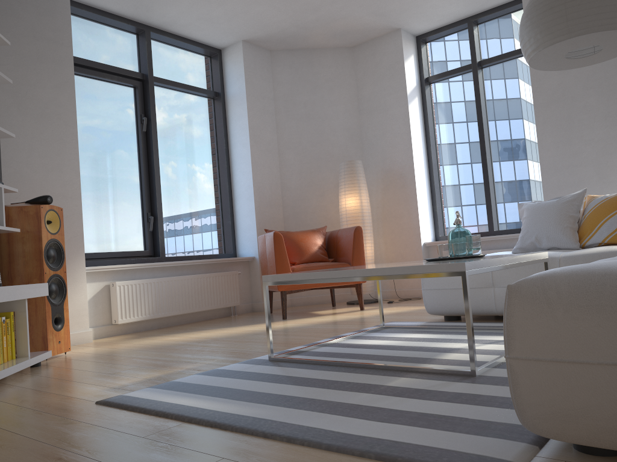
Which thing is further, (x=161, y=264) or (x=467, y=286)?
(x=161, y=264)

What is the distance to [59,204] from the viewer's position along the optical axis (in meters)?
4.16

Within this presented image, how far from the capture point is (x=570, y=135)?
4846mm

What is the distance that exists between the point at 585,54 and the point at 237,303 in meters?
3.82

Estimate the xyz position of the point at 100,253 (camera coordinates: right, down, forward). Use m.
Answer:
(-1.88, 0.20, 4.82)

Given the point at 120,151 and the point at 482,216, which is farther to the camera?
the point at 482,216

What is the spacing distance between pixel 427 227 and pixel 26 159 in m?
3.99

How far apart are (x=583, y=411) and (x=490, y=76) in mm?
5246

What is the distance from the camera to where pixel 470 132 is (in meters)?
5.93

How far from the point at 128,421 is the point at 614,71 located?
15.6ft

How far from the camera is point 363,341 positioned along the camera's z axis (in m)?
3.08

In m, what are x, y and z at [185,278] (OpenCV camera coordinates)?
(-1.16, 0.45, 5.05)

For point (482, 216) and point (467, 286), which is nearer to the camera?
point (467, 286)

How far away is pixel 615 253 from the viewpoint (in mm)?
3031

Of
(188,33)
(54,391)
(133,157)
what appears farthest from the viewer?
(188,33)

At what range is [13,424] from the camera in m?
1.93

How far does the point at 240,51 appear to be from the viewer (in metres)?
5.93

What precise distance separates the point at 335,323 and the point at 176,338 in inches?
48.2

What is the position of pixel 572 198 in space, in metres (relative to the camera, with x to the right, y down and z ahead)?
(1.91, -0.24, 3.86)

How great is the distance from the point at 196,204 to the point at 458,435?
4.74 meters

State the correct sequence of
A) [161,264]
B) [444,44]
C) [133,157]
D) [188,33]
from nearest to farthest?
[161,264], [133,157], [188,33], [444,44]

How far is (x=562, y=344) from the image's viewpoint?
1173mm

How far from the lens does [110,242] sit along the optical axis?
496 cm
